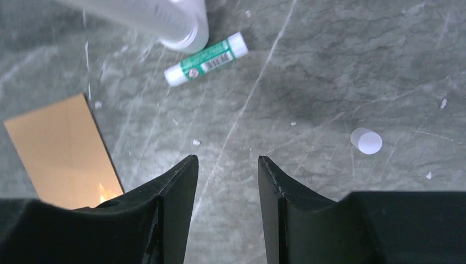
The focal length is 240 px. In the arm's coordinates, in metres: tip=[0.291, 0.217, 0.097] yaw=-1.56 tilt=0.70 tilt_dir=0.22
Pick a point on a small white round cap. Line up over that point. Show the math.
Small white round cap: pixel (366, 139)
Where the gripper would land: (247, 133)
Offset right in the image ≈ 0.103 m
Offset up in the image ≈ 0.001 m
Image right, in the arm's axes = (cos(yaw), sin(yaw)) = (cos(-1.56), sin(-1.56)) = (0.011, -1.000)
Image up, in the arm's axes = (-sin(yaw), cos(yaw)) = (1.000, 0.011)
Move = offset right * image right + offset up * image up = 0.103 * (0.011, -1.000) + 0.001 * (1.000, 0.011) = (0.002, -0.103) m
Goal = tip + move = (0.291, 0.217) + (0.002, -0.103) = (0.293, 0.114) m
Distance to move = sqrt(0.002^2 + (-0.103)^2) = 0.103 m
Already lined up (within 0.02 m)? 0.103 >= 0.02, so no
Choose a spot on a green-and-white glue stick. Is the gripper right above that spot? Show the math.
Green-and-white glue stick: pixel (228, 49)
Where the gripper would land: (247, 133)
Offset right in the image ≈ -0.014 m
Offset up in the image ≈ 0.076 m
Image right, in the arm's axes = (cos(yaw), sin(yaw)) = (cos(-1.56), sin(-1.56)) = (0.011, -1.000)
Image up, in the arm's axes = (-sin(yaw), cos(yaw)) = (1.000, 0.011)
Move = offset right * image right + offset up * image up = -0.014 * (0.011, -1.000) + 0.076 * (1.000, 0.011) = (0.076, 0.015) m
Goal = tip + move = (0.291, 0.217) + (0.076, 0.015) = (0.367, 0.232) m
Distance to move = sqrt(0.076^2 + 0.015^2) = 0.077 m
Lined up (within 0.02 m)? 0.077 >= 0.02, so no
